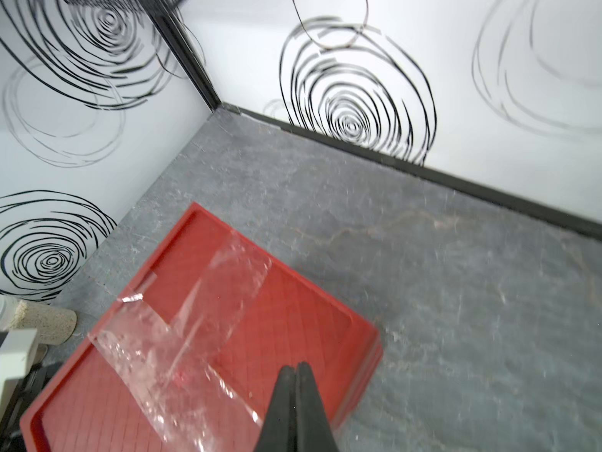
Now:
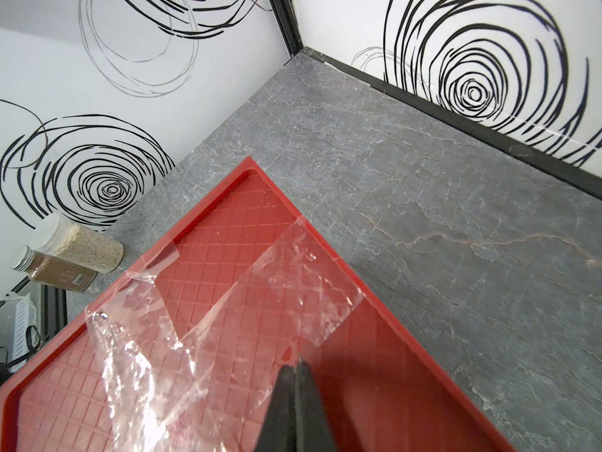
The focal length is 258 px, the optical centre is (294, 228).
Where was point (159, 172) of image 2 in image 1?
[101, 233]
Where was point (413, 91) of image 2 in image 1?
[312, 129]
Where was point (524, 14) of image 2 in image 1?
[362, 76]
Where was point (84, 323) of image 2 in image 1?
[89, 345]
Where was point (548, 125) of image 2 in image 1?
[398, 141]
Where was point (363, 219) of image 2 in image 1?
[293, 231]
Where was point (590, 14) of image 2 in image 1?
[394, 77]
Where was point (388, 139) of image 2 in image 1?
[300, 167]
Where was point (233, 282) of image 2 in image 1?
[198, 281]
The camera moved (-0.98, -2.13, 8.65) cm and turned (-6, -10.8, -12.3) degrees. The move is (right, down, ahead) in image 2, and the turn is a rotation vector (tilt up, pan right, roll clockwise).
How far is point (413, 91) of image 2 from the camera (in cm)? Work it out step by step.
Match in image 1: (312, 129)
Lens distortion: small, but non-square pixels can throw off triangulation
Depth by eye: about 43.9 cm
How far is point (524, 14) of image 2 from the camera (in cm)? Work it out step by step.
Match in image 1: (362, 76)
Lens distortion: small, but non-square pixels can throw off triangulation
Depth by eye: about 26.7 cm
